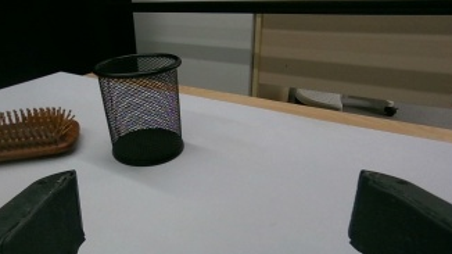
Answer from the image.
Q1. What width must the gripper clear to close on the pen cup, in centimetres?
A1. 7.5 cm

Q2. Between the brush and the pen cup, which is further from where the shot was taken?
A2. The brush

Q3. How long is the pen cup, measured along its longest visible side, in centimetres?
A3. 12.7 cm

